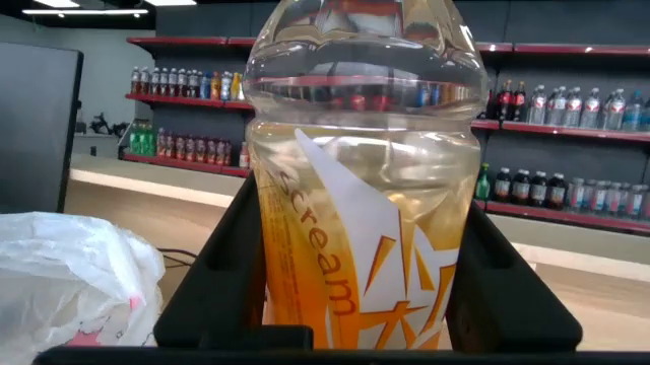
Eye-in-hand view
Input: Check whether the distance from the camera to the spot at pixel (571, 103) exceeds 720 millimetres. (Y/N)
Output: Y
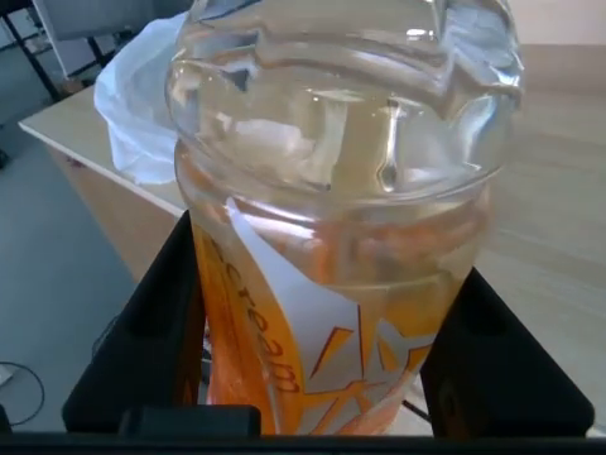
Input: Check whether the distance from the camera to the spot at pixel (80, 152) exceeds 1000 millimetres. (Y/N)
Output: N
